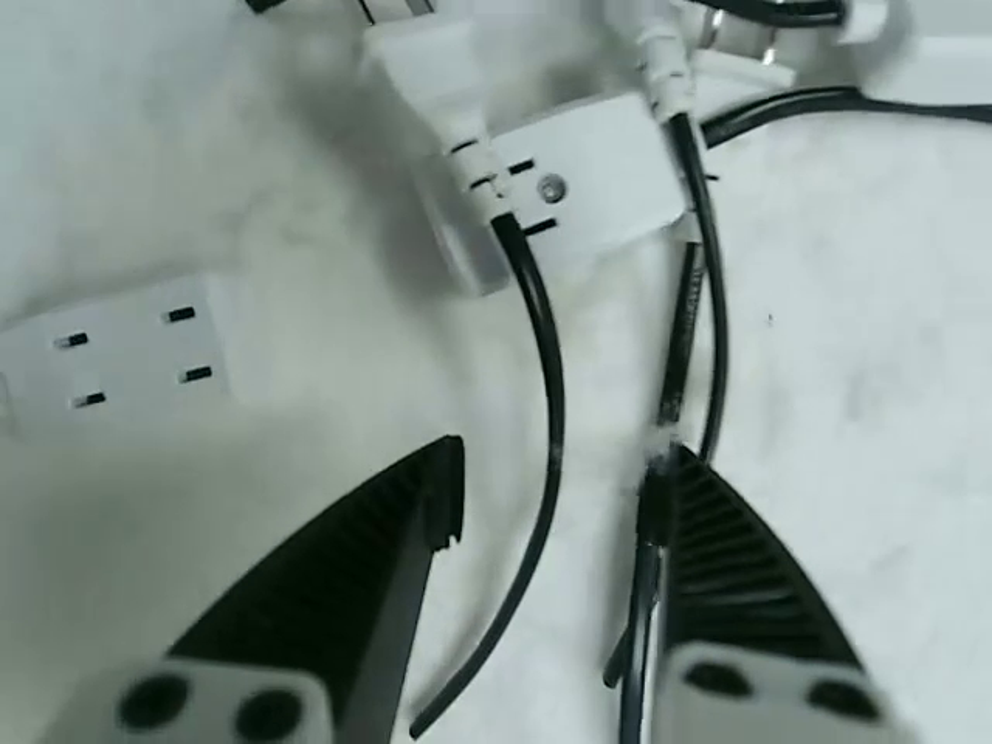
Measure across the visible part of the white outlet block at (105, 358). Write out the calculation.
Actual size ≈ 3.0 cm
Edge pixels: (91, 301), (123, 428)
Size in the image = √((123 − 91)² + (428 − 301)²) = 131 px
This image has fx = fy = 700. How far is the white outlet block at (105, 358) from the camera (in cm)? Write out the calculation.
Depth = focal length × actual size / size in the image = 700 × 3.0 / 131 = 16.0 cm
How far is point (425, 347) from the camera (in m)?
0.162
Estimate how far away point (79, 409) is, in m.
0.161
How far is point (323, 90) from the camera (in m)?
0.160
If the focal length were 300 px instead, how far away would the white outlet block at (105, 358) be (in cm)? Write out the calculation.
Depth = focal length × actual size / size in the image = 300 × 3.0 / 131 = 6.9 cm
